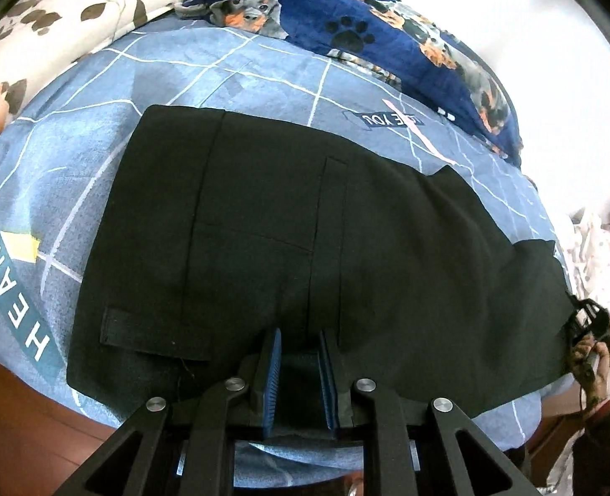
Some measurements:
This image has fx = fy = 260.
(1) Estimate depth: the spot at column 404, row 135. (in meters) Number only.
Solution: 0.277
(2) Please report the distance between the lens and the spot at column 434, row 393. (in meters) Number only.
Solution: 0.128
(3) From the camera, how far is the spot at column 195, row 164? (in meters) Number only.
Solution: 0.109
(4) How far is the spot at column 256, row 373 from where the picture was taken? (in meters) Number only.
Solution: 0.076
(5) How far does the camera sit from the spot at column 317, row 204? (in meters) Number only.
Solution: 0.136
